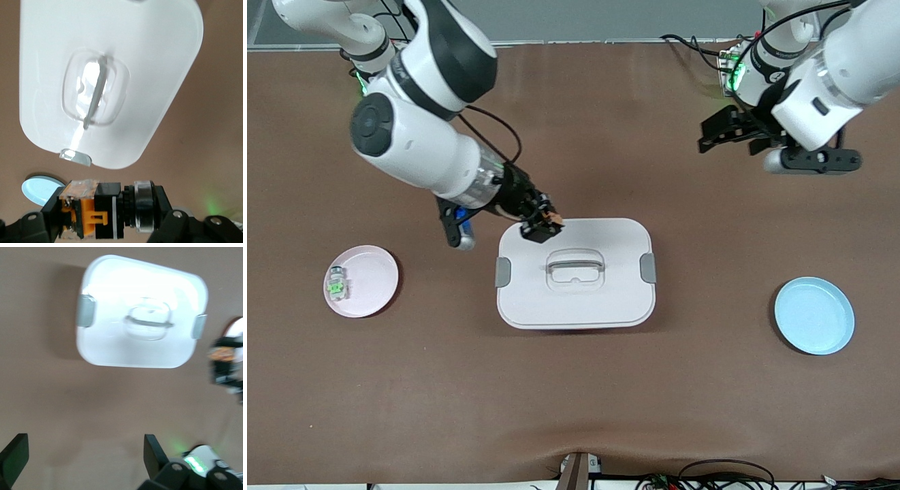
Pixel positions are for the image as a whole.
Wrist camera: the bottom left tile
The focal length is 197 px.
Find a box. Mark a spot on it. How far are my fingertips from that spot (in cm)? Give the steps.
Where the fingertips would meet: at (86, 444), depth ≈ 16.4 cm
Box: at (102, 343), depth ≈ 45.0 cm
Forward = object depth - fingertip depth = 45.0 - 16.4 = 28.6 cm
Right of the fingertips ≈ 1.9 cm
Down from the fingertips ≈ -12.3 cm
Straight-line distance = √(forward² + right² + down²) = √(28.6² + 1.9² + (-12.3)²) = 31.2 cm
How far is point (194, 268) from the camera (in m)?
0.63
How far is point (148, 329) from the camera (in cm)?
47.9
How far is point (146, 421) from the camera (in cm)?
77.9
